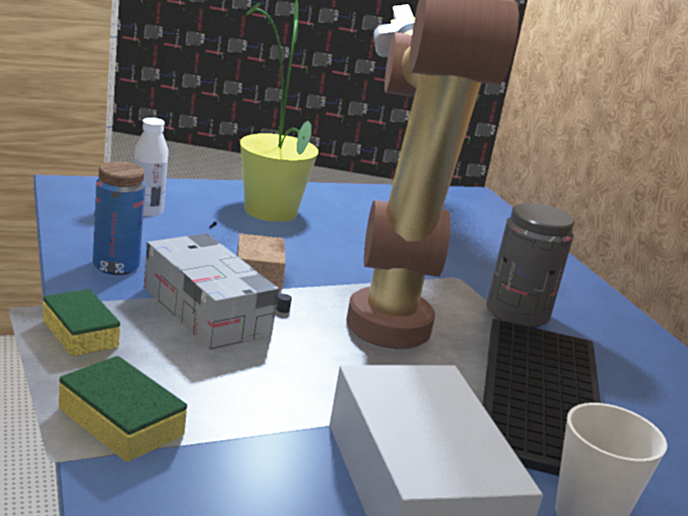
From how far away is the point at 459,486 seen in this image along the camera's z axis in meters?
0.769

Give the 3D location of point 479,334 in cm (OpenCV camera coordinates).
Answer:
(17.5, 9.9, 118.7)

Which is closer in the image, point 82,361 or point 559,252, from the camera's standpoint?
point 82,361

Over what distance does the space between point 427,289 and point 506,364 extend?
226 millimetres

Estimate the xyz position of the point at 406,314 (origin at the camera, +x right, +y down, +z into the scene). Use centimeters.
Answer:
(7.7, 6.9, 112.3)

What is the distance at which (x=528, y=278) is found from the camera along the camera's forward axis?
1.191 m

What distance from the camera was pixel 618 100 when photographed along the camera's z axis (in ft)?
4.546

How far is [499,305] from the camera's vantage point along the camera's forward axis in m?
1.224

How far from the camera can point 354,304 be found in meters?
1.132

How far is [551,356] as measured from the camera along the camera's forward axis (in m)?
1.128

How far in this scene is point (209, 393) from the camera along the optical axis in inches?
38.02

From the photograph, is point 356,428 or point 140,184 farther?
point 140,184

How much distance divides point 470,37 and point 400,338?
0.388 metres

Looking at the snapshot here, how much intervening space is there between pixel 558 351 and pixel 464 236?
0.383 meters

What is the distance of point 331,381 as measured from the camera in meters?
1.025

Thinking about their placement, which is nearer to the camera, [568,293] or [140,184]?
[140,184]

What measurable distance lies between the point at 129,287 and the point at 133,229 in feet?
0.242
